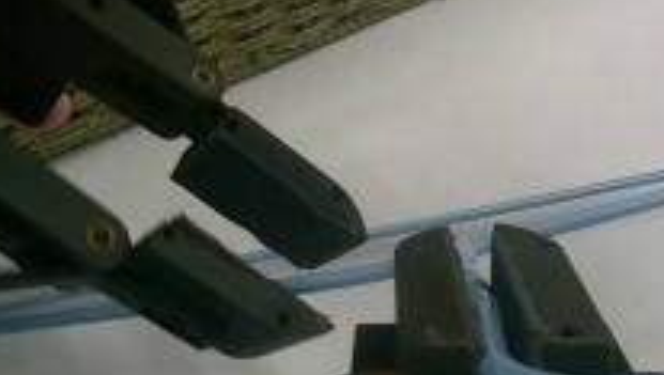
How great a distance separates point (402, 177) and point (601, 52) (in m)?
0.114

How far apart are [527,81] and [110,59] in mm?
200

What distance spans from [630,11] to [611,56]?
3.5 centimetres

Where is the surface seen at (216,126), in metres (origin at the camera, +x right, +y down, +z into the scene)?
(-0.023, -0.012, 0.147)

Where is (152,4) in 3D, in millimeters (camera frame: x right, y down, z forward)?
(-37, -38, 156)

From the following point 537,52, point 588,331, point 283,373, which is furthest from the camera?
point 537,52

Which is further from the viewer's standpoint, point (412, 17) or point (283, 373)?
point (412, 17)

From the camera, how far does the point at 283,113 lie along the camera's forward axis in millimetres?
299

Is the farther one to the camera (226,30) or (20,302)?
(226,30)

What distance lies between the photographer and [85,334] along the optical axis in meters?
0.236

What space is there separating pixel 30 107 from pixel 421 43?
19.6cm

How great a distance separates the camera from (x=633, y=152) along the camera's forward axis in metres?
0.263

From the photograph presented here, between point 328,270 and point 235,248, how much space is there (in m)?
0.036

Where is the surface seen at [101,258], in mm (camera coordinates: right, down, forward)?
(-39, 12, 122)

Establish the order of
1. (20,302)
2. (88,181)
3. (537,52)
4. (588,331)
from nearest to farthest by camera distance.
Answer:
(588,331) < (20,302) < (88,181) < (537,52)

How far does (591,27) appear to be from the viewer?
317 millimetres

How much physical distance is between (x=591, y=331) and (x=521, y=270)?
17 millimetres

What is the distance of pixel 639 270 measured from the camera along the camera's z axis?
0.227m

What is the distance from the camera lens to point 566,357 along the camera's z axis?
0.243 ft

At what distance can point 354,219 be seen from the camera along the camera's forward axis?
155 mm

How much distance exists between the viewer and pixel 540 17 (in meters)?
0.325

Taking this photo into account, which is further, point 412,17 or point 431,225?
point 412,17

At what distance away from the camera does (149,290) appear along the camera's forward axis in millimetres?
135
